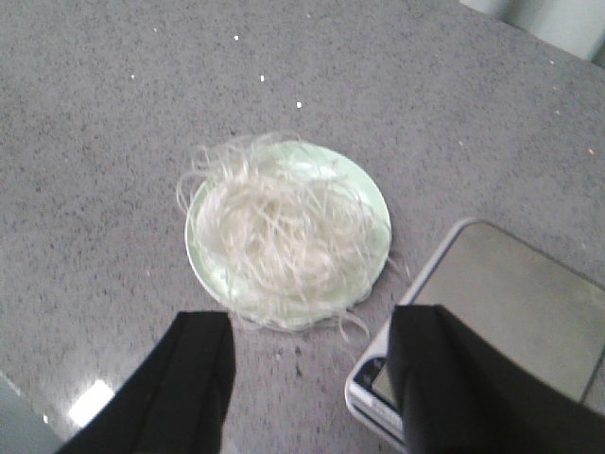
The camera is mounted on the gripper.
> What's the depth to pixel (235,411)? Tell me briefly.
From the lens, pixel (235,411) is about 36.1 cm away.
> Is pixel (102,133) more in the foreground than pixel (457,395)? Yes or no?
no
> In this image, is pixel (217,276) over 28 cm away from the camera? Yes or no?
yes
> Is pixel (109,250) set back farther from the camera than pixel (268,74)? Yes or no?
no
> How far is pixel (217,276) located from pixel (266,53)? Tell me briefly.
Pixel (266,53) lies at a distance from pixel (217,276) of about 29.1 cm.
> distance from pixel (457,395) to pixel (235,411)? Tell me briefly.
The distance from pixel (457,395) to pixel (235,411) is 31.2 cm.
